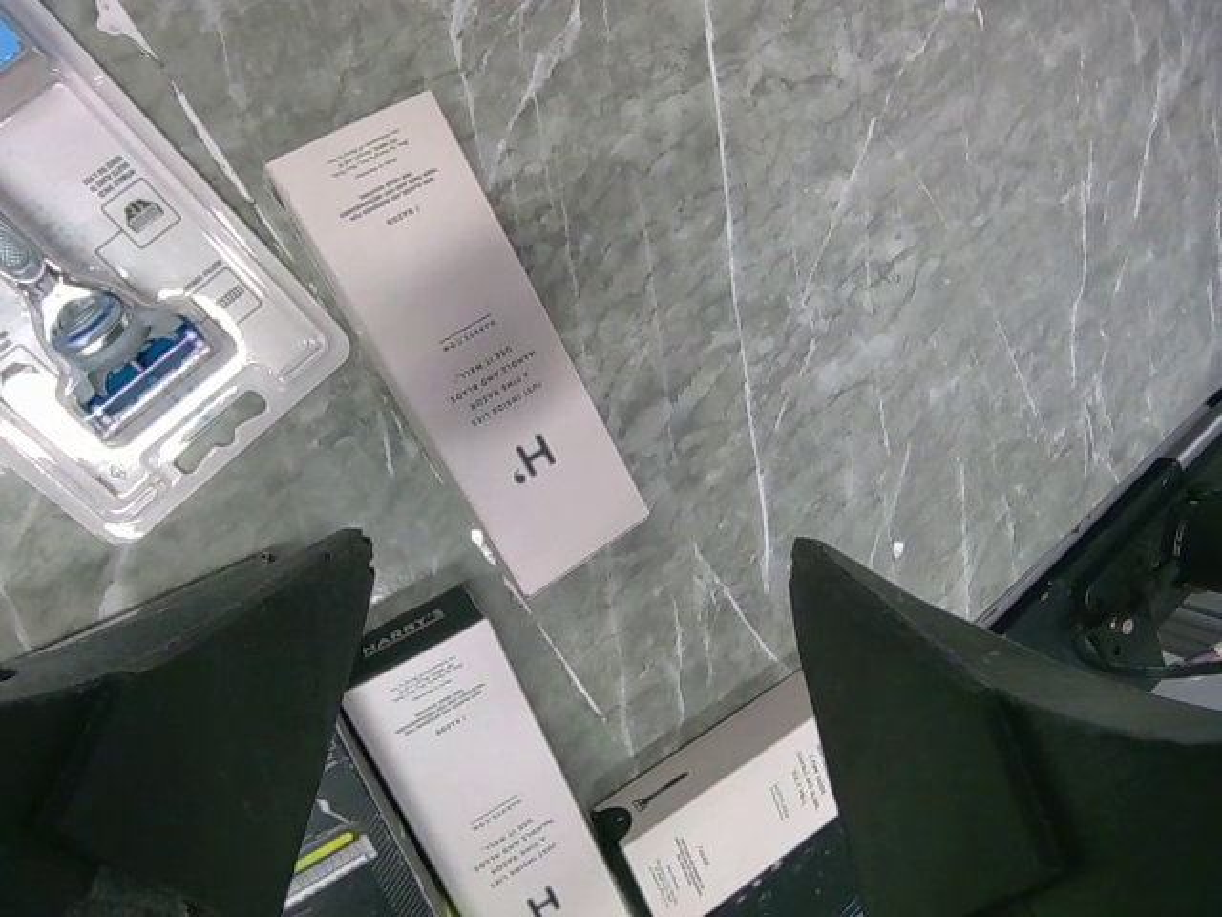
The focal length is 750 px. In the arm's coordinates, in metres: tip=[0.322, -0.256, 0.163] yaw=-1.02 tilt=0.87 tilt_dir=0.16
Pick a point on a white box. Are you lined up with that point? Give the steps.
White box: pixel (711, 820)
Where the gripper would land, going straight down: (456, 486)
Error right in the image ≈ 0.109 m
Error up in the image ≈ -0.149 m
Image right, in the arm's axes = (cos(yaw), sin(yaw)) = (cos(-1.02), sin(-1.02)) = (0.523, -0.852)
Image up, in the arm's axes = (-sin(yaw), cos(yaw)) = (0.852, 0.523)
Move = error right × image right + error up × image up = 0.109 × (0.523, -0.852) + (-0.149) × (0.852, 0.523) = (-0.070, -0.171) m
New position = tip + move = (0.322, -0.256) + (-0.070, -0.171) = (0.252, -0.427) m
Distance to move = √((-0.070)² + (-0.171)²) = 0.185 m
Lined up (within 0.02 m)? 0.185 ≥ 0.02, so no
